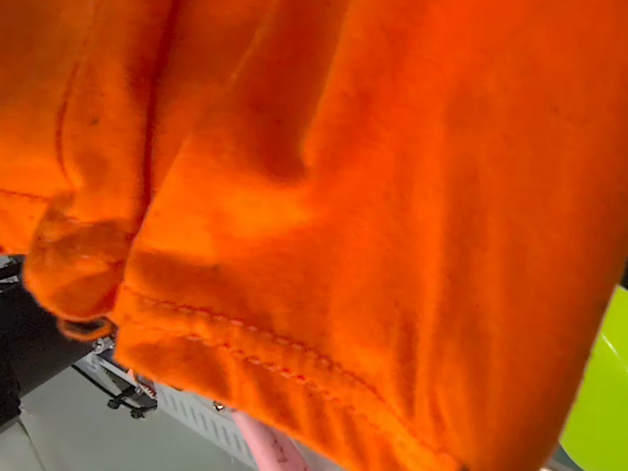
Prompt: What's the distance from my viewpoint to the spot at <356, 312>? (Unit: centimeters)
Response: 11.0 centimeters

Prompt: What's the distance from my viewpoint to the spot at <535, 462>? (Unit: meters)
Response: 0.084 meters

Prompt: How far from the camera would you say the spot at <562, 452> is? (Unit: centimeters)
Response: 20.4 centimeters

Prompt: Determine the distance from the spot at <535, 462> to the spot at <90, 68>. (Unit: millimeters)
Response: 126 millimeters

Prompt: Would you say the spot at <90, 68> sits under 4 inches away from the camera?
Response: no

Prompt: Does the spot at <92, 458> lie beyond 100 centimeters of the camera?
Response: no

